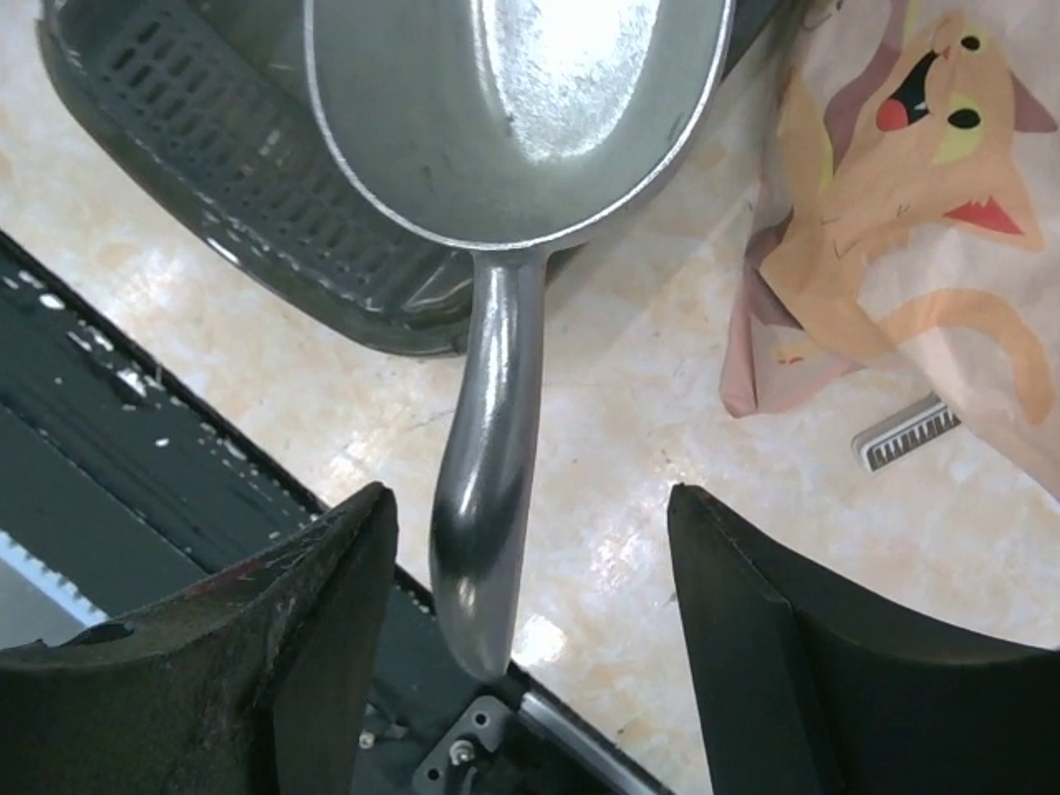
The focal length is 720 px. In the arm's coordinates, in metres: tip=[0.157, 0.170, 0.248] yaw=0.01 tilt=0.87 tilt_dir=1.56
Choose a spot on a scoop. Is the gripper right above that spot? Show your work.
Scoop: pixel (509, 108)
Where the gripper would land: (536, 500)
Offset right in the image: about -0.006 m
Offset up in the image: about 0.086 m
Image right, in the arm's axes = (cos(yaw), sin(yaw)) = (cos(0.01), sin(0.01)) = (1.000, 0.010)
Image up, in the arm's axes = (-sin(yaw), cos(yaw)) = (-0.010, 1.000)
Move = offset right * image right + offset up * image up = -0.006 * (1.000, 0.010) + 0.086 * (-0.010, 1.000) = (-0.007, 0.086) m
New position = tip + move = (0.157, 0.170) + (-0.007, 0.086) = (0.150, 0.256) m
Length of the move = sqrt((-0.007)^2 + 0.086^2) = 0.086 m
Lined up (within 0.02 m)? 0.086 >= 0.02, so no
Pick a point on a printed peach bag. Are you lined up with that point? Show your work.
Printed peach bag: pixel (1006, 214)
Where the gripper would land: (536, 500)
Offset right in the image: about 0.158 m
Offset up in the image: about 0.084 m
Image right, in the arm's axes = (cos(yaw), sin(yaw)) = (cos(0.01), sin(0.01)) = (1.000, 0.010)
Image up, in the arm's axes = (-sin(yaw), cos(yaw)) = (-0.010, 1.000)
Move = offset right * image right + offset up * image up = 0.158 * (1.000, 0.010) + 0.084 * (-0.010, 1.000) = (0.157, 0.086) m
New position = tip + move = (0.157, 0.170) + (0.157, 0.086) = (0.314, 0.256) m
Length of the move = sqrt(0.157^2 + 0.086^2) = 0.179 m
Lined up (within 0.02 m)? 0.179 >= 0.02, so no
